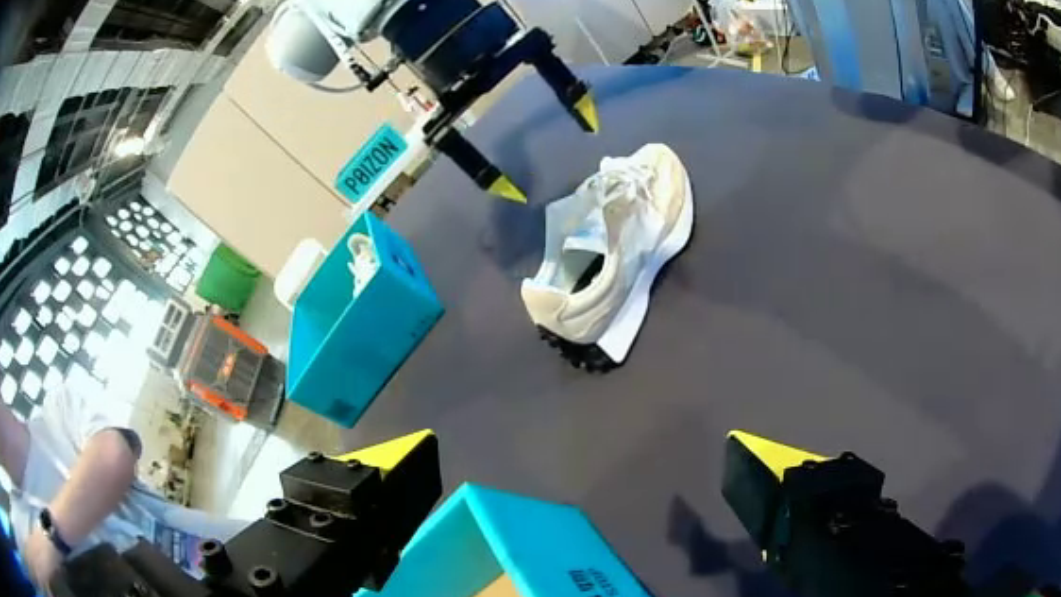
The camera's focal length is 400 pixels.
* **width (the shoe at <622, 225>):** 5.4 in.
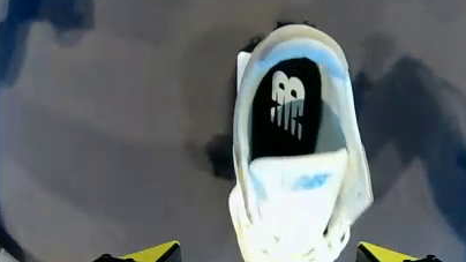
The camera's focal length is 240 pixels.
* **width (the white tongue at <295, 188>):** 2.3 in.
